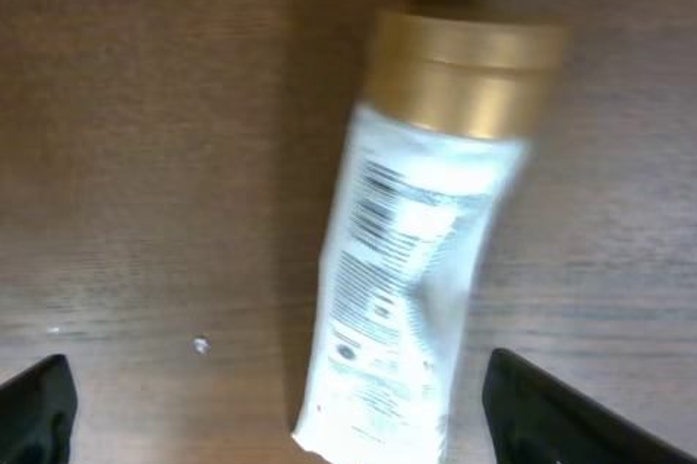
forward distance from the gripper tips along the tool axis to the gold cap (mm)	51
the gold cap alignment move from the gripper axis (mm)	right: 46, up: 51
